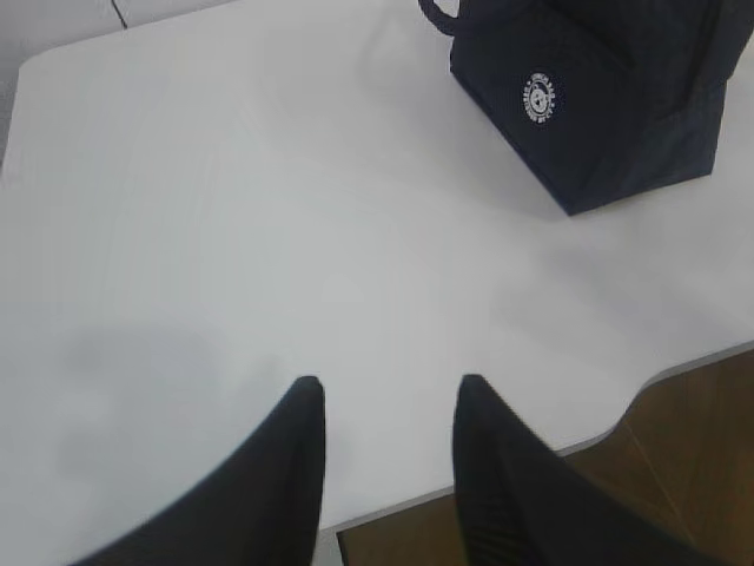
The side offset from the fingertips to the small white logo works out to one hundred eleven millimetres right.
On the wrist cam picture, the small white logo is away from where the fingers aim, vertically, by forty-one millimetres up.
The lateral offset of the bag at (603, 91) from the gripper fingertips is one hundred thirty-six millimetres right.
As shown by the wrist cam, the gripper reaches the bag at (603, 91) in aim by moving up.
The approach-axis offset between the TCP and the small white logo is three hundred thirty-eight millimetres.
